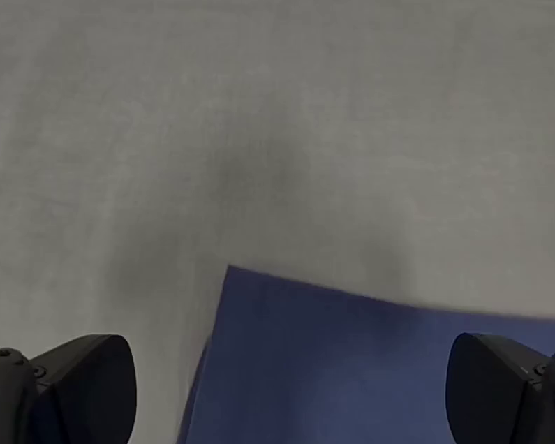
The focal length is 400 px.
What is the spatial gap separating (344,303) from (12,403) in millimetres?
146

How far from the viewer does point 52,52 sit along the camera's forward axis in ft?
0.810

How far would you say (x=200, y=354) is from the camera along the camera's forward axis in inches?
6.63

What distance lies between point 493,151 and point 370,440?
7.38 inches

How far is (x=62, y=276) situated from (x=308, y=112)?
0.549 ft

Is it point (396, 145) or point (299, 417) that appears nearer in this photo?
point (299, 417)

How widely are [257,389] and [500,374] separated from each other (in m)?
0.106

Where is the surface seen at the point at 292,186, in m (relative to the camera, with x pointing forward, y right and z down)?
(0.209, 0.008, -0.019)

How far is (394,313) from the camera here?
18.0cm

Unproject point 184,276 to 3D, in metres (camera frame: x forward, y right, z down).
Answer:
(0.184, -0.044, 0.027)

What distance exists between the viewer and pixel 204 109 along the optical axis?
0.229m

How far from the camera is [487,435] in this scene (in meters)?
0.080

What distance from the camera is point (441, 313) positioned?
181 millimetres

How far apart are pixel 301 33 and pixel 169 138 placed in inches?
5.18

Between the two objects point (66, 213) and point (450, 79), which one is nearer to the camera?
point (66, 213)

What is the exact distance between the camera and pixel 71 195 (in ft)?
0.646

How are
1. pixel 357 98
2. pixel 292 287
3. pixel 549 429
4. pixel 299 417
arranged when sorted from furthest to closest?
pixel 357 98, pixel 292 287, pixel 299 417, pixel 549 429

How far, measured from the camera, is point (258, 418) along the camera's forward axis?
0.156m

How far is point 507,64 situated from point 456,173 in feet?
0.447

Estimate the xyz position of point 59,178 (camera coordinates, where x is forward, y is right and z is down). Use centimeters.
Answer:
(20.1, -12.3, -2.1)

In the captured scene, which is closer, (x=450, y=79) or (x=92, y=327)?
(x=92, y=327)

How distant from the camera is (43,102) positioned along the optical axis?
0.736ft

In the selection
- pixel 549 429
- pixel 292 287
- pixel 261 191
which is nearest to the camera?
pixel 549 429
